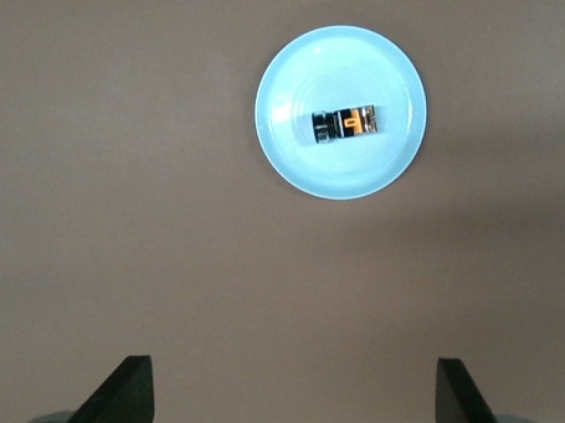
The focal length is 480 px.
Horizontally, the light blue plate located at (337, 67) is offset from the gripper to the right.
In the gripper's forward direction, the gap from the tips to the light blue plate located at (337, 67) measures 0.376 metres.
